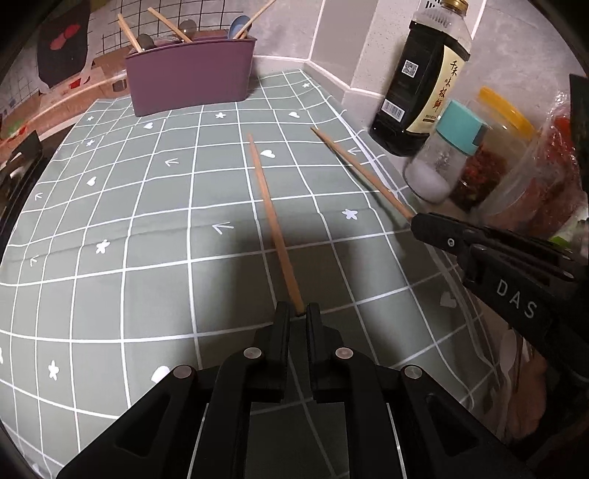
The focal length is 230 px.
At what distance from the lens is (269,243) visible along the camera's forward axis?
15.4 cm

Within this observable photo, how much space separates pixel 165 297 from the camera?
0.391 feet

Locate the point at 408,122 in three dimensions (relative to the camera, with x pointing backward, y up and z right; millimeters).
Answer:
(-228, 159, 143)

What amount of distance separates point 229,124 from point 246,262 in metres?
0.19

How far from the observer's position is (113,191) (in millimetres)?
156

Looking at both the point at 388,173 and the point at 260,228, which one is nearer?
the point at 260,228

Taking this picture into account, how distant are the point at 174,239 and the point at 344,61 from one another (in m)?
0.34

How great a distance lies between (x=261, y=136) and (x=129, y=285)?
0.20m

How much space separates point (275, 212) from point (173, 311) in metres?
0.10

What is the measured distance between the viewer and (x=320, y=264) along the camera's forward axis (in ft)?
0.50

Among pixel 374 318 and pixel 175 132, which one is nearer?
pixel 374 318

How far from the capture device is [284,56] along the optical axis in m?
0.34

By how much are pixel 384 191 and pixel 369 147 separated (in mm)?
86

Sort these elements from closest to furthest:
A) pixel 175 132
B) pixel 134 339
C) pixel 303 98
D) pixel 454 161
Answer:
pixel 134 339, pixel 454 161, pixel 175 132, pixel 303 98

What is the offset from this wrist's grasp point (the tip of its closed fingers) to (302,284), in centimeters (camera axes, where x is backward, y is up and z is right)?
(-1.2, 1.2, 0.5)

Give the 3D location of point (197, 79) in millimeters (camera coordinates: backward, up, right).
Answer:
(-228, 236, -137)

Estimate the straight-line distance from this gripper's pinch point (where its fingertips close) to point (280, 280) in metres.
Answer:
0.02

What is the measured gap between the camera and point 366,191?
0.660ft

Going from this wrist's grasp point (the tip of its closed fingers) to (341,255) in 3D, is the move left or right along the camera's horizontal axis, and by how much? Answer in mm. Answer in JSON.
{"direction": "right", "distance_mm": 32}

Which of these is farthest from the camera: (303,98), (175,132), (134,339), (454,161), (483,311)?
(303,98)

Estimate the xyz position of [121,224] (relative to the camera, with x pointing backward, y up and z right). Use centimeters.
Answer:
(-13.9, 1.9, -13.8)

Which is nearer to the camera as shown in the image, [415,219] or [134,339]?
[134,339]

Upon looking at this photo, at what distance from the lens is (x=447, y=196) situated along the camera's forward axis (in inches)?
8.55

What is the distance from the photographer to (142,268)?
12.5cm

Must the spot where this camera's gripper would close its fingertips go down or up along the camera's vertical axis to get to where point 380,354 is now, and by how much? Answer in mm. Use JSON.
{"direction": "down", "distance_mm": 31}

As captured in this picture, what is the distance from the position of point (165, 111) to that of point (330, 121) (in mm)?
241

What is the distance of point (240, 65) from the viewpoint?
0.23 meters
